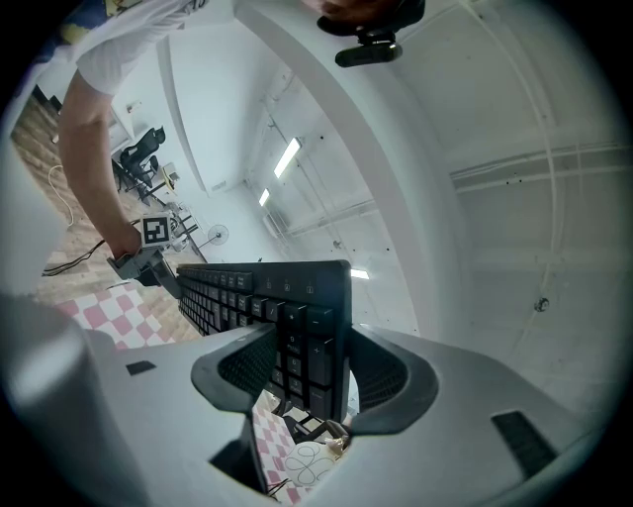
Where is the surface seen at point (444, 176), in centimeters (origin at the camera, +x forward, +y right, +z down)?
(87.3, 102.9, -59.7)

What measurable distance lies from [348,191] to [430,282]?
230.6 cm

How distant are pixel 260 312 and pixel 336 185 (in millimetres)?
3225

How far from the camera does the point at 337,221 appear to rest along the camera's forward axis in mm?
3604

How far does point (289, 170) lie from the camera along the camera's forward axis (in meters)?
3.585

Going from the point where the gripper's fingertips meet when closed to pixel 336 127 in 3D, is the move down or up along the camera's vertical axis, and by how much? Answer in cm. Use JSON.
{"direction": "up", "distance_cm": 91.4}

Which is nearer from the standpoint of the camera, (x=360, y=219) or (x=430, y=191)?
(x=430, y=191)

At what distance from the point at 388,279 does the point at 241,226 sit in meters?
5.518

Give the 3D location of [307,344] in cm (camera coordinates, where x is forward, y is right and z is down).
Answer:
(9.4, -0.4, 6.3)

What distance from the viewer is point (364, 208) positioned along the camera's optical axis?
9.209ft

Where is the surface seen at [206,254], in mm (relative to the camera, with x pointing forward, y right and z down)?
(4936, -4048, 83)

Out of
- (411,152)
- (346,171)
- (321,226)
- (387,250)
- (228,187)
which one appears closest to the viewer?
(411,152)

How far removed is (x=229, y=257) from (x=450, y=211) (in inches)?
244.79

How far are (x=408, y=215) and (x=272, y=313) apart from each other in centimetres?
108.6

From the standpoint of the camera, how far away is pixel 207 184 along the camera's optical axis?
4.226 meters

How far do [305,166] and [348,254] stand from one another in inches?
100.63

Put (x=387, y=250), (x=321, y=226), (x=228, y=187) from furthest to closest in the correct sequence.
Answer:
(x=228, y=187)
(x=321, y=226)
(x=387, y=250)

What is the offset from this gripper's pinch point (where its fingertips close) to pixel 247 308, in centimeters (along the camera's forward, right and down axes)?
(1.2, -5.0, -0.5)

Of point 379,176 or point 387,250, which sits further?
point 387,250

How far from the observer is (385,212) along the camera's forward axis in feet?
3.316

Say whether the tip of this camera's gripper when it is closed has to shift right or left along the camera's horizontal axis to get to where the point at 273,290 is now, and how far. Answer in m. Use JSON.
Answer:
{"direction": "left", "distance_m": 0.024}

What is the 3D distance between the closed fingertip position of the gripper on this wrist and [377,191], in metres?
1.079

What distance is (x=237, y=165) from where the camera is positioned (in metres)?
4.399

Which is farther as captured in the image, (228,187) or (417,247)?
(228,187)

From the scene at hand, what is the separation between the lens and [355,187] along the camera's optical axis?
2647 mm

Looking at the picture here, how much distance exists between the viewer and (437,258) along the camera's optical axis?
1.010 meters

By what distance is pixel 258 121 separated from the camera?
3.039 m
